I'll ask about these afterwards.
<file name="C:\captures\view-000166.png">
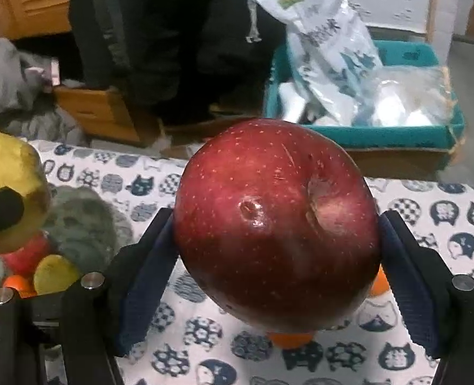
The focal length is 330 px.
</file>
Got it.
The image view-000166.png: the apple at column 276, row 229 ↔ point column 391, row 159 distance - 517 mm
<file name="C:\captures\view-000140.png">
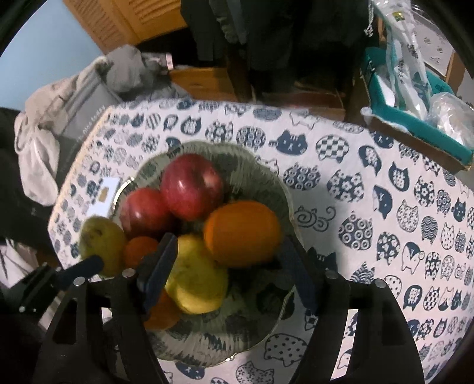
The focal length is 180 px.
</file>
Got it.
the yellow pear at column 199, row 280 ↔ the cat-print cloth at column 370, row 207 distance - 175 mm
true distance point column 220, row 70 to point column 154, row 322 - 729 mm
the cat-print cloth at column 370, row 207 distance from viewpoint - 142 mm
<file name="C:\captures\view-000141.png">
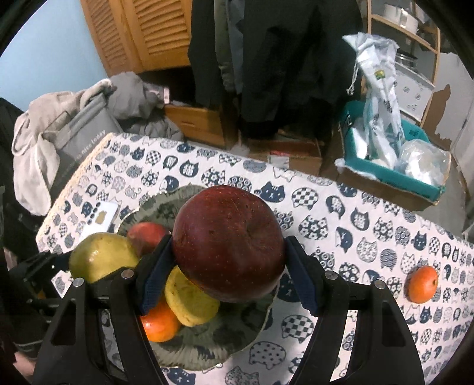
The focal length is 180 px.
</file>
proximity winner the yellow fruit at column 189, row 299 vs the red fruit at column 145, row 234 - the yellow fruit
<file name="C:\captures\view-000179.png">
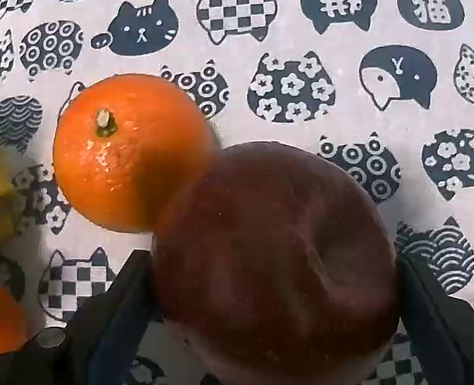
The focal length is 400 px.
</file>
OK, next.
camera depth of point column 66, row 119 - 139 mm
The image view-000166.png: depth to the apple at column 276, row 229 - 91 mm
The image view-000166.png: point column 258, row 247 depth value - 92 mm
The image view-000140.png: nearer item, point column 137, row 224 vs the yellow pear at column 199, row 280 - the yellow pear at column 199, row 280
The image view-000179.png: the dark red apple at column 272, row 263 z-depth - 90 mm
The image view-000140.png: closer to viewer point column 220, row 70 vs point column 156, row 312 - point column 156, row 312
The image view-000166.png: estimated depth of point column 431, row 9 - 556 mm
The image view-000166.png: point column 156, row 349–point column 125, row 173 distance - 266 mm
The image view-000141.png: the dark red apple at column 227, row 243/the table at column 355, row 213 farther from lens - the table
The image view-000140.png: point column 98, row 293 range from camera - 61 mm
